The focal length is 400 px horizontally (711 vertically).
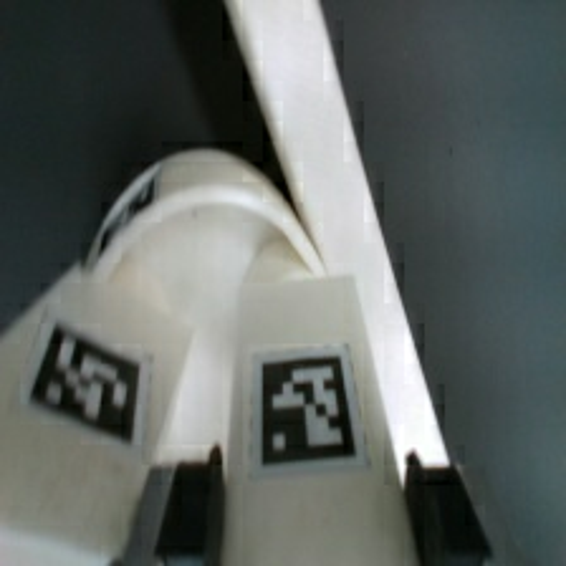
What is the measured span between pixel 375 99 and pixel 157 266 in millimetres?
93

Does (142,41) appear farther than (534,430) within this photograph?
No

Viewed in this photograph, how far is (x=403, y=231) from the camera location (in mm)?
180

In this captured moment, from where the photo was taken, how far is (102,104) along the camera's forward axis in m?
0.136

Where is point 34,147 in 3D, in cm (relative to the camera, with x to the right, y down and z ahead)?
(-8.4, -2.4, 13.3)

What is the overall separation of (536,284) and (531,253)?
0.040 ft

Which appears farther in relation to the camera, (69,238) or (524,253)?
(524,253)

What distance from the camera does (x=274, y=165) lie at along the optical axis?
0.513 feet

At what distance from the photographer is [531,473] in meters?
0.242

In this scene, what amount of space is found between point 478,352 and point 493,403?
24 mm

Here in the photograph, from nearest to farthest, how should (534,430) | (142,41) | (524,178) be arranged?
(142,41), (524,178), (534,430)

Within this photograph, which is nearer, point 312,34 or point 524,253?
point 312,34

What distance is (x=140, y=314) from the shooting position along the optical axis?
0.133 metres

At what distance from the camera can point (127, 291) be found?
137 mm

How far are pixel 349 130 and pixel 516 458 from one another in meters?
0.179

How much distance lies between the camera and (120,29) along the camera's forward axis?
13.2 cm

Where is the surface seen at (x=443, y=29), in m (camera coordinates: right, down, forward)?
(0.064, -0.057, 0.163)

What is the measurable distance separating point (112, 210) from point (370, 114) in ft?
0.330

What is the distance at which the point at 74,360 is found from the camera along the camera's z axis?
10.9cm

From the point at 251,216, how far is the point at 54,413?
0.071 metres

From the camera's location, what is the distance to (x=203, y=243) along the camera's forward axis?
5.71 inches

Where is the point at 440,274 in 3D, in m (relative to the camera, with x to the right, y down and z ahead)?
(0.073, -0.001, 0.191)

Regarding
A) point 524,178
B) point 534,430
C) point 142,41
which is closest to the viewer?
point 142,41
